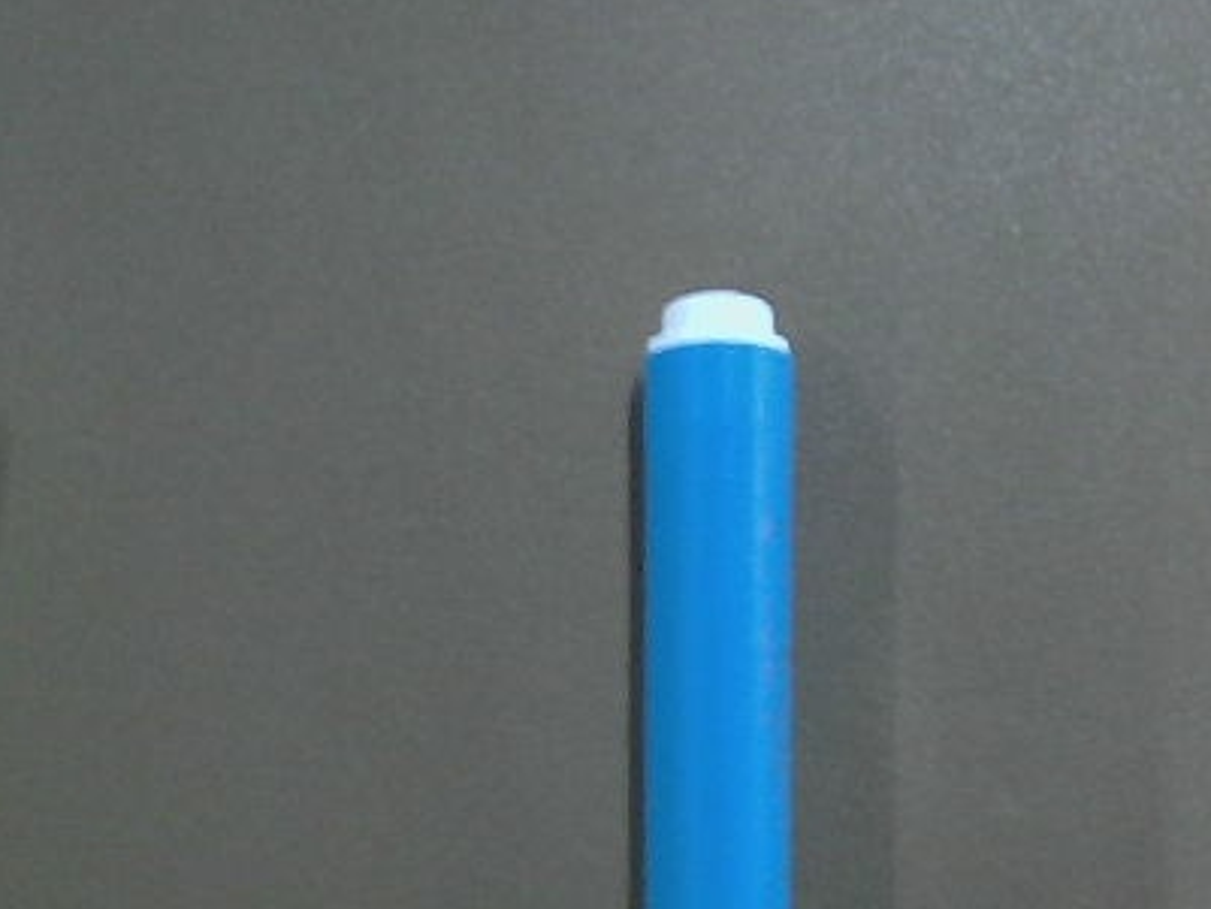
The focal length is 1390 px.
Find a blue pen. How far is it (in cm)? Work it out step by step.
Pixel: (720, 394)
Endpoints: (647, 816), (789, 816)
Apparent size = 789 - 647 = 142 px
True size ≈ 1.5 cm
Depth = focal length · true size / apparent size = 1390 · 1.5 / 142 = 14.7 cm
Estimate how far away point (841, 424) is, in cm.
15.6
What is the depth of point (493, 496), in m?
0.155
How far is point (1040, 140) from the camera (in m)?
0.157
